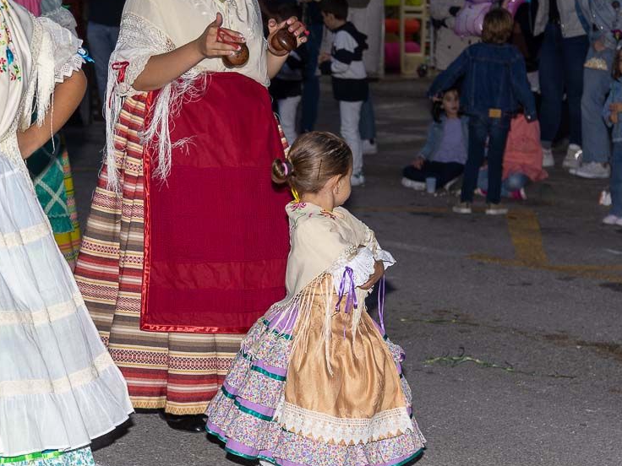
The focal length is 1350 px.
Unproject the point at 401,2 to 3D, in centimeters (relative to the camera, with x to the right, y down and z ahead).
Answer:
(136, -345, 2017)

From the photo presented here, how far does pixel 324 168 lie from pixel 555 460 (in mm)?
1474

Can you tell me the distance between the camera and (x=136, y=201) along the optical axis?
17.3 ft

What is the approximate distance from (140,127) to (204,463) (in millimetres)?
1312

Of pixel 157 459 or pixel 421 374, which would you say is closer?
pixel 157 459

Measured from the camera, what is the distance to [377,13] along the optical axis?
60.1 feet

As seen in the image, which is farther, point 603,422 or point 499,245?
point 499,245

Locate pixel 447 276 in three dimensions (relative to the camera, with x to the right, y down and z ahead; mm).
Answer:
(832, 265, 8205)

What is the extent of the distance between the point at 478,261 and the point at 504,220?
58.1 inches

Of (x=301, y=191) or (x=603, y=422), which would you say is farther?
(x=603, y=422)

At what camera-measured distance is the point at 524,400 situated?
5.82m

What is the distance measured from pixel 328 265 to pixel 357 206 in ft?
19.7

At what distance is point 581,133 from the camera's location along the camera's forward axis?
1221 centimetres

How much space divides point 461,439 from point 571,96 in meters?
7.29

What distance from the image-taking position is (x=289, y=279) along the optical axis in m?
4.73

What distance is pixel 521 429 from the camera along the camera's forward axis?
17.9ft

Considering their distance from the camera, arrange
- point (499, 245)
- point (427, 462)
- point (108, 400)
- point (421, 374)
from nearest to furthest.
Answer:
point (108, 400), point (427, 462), point (421, 374), point (499, 245)

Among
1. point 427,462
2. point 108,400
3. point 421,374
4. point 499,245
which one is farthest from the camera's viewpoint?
point 499,245

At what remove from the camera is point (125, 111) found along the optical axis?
527 cm

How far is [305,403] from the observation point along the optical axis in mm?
4511

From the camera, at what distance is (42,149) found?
6.68 metres

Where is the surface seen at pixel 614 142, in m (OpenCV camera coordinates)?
(2.17, -0.65, 9.63)

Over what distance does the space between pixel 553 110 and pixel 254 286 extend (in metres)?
7.72
